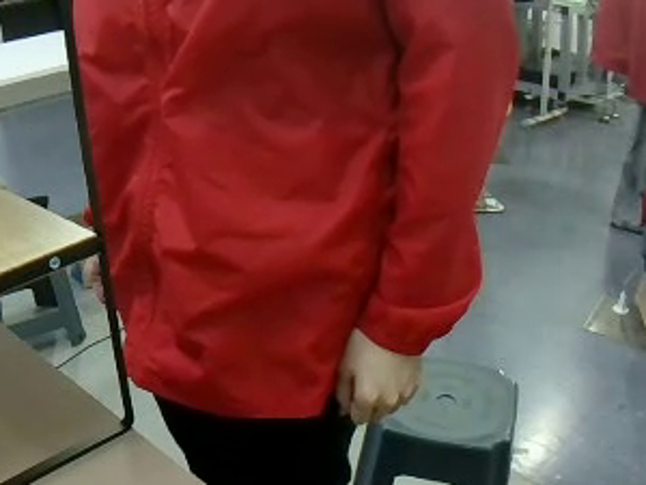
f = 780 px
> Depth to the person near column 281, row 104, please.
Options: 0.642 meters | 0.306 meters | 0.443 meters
0.642 meters
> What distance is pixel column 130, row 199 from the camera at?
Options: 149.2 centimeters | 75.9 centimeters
75.9 centimeters
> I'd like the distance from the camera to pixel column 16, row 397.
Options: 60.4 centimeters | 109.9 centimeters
60.4 centimeters
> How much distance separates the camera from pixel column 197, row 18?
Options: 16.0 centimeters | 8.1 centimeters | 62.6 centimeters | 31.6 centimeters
62.6 centimeters
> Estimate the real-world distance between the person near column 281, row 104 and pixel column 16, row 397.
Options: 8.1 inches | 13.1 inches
13.1 inches
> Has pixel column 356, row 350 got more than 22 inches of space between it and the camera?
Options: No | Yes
Yes
